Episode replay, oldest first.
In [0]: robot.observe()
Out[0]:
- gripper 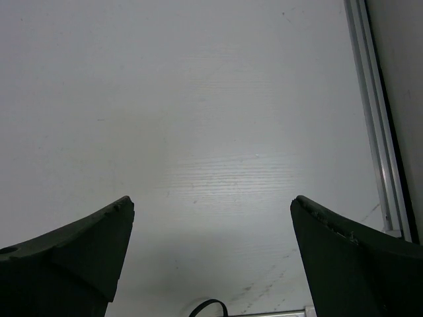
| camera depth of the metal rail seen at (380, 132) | 15.6 inches |
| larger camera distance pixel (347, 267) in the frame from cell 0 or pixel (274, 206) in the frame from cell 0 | pixel (274, 206) in the frame from cell 0 |
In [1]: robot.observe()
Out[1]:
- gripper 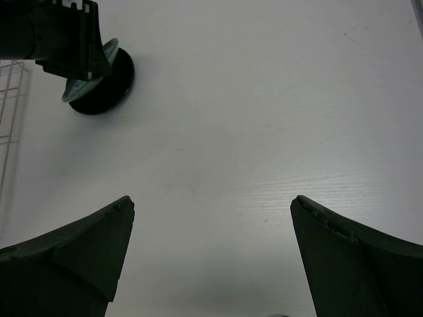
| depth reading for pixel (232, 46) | 18.3 inches |
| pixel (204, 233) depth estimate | 15.5 inches |
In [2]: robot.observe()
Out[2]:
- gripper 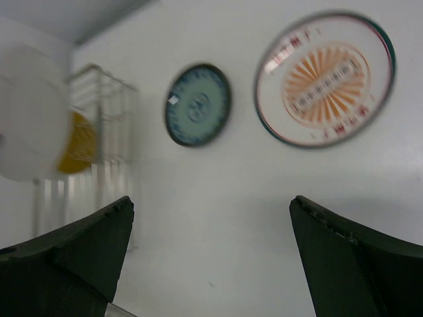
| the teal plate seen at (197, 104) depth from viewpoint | 18.4 inches |
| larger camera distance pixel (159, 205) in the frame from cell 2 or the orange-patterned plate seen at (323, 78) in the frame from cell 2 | pixel (159, 205) in the frame from cell 2 |
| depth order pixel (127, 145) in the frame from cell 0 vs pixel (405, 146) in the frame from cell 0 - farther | pixel (405, 146) in the frame from cell 0 |
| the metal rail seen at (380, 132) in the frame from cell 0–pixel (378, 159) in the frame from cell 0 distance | 1.7 inches |
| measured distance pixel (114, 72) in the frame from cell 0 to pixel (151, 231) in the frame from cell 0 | 9.4 inches |
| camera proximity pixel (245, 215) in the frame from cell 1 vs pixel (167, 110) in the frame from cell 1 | pixel (245, 215) in the frame from cell 1 |
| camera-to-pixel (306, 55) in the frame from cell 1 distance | 16.9 inches |
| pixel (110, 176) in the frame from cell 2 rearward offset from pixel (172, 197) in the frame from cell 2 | 5.2 inches |
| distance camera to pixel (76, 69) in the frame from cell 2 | 31.3 inches |
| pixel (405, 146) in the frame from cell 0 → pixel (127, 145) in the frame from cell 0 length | 17.3 inches |
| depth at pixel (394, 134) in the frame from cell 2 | 11.4 inches |
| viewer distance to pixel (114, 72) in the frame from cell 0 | 15.1 inches |
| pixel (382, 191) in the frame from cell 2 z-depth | 11.6 inches |
